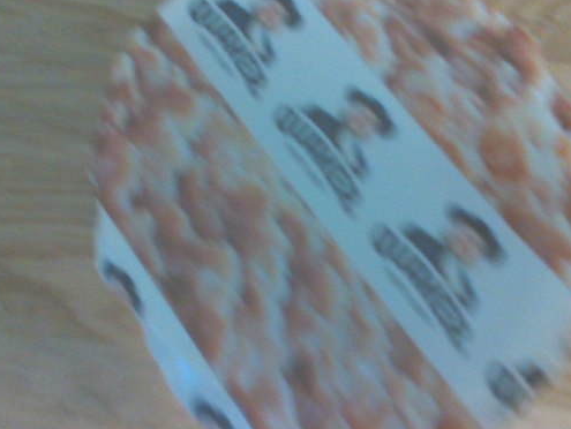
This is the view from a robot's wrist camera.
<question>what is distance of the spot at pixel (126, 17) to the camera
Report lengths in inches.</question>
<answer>9.6 inches</answer>
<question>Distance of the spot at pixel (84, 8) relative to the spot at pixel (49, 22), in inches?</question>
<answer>0.5 inches</answer>
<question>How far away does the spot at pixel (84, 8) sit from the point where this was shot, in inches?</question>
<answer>9.7 inches</answer>
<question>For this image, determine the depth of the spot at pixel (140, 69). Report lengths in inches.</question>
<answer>6.5 inches</answer>
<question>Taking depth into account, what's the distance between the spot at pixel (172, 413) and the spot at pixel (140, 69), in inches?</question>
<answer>4.3 inches</answer>
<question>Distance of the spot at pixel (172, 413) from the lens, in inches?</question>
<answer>8.6 inches</answer>
